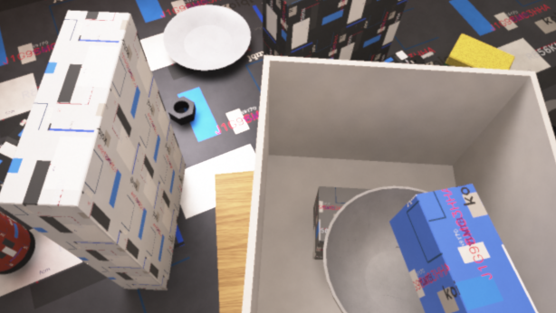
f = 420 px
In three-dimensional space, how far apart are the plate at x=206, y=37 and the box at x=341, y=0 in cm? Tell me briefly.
Estimated: 33.7 centimeters.
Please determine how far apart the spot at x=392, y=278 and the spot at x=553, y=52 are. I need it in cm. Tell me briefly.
approx 57.9 centimeters
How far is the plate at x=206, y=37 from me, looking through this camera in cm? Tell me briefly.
About 76.3 centimeters.
